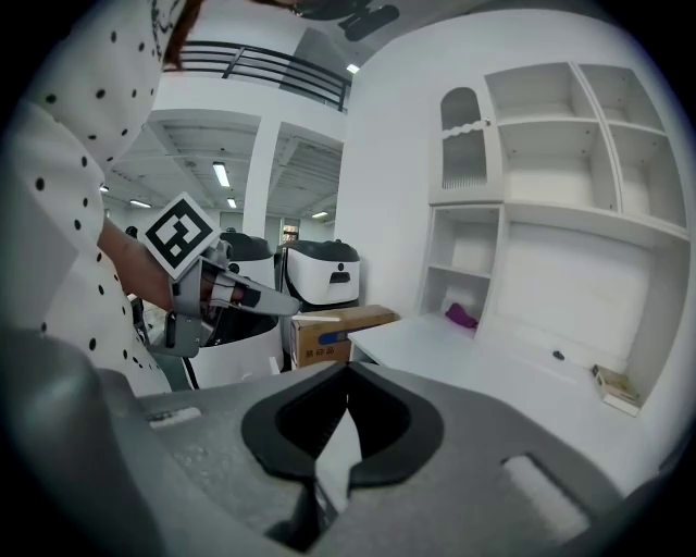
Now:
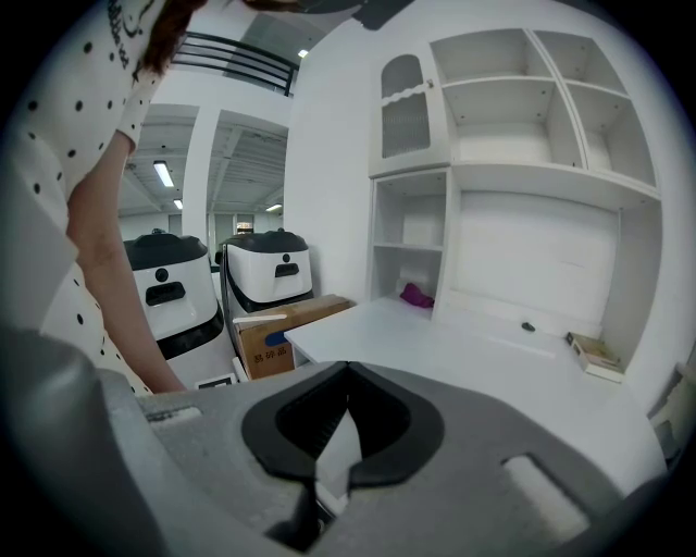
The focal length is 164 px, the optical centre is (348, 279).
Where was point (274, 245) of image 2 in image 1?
[331, 253]
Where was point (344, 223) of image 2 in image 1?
[396, 240]
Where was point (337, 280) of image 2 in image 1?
[383, 292]
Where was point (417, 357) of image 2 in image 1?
[460, 367]
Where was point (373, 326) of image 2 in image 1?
[423, 338]
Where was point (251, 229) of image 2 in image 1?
[296, 232]
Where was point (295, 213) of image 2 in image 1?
[347, 225]
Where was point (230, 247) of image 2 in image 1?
[290, 251]
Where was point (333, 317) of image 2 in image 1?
[387, 326]
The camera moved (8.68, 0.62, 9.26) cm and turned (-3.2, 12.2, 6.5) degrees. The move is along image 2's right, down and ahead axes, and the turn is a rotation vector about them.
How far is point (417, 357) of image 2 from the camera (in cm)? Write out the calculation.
Same point in image 1: (460, 367)
Lens distortion: too large to triangulate
Depth ≈ 35.1 cm
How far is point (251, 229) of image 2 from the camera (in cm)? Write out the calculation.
Same point in image 1: (296, 232)
Lens distortion: too large to triangulate
Depth ≈ 467.0 cm
